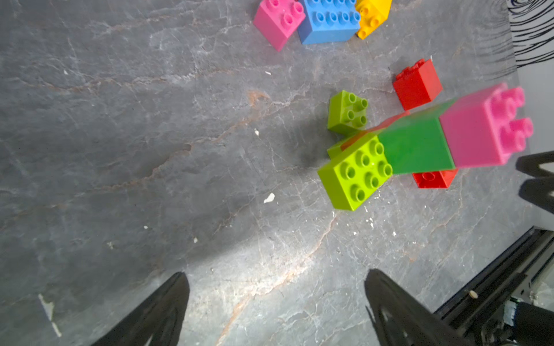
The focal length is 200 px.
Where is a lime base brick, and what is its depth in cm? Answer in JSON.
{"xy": [358, 169], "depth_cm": 13.4}
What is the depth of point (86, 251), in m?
0.117
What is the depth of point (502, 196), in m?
0.362
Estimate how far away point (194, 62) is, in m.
0.149
